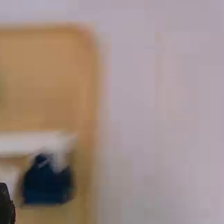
Prompt: tcp to the tan tray at column 44, row 50 along the approach axis, how far
Answer in cm. No need to be exact.
Response: 19 cm.

Prompt: Please say whether the tan tray at column 44, row 50 lies to the right of the robot's hand. (yes/no)
Response: No.

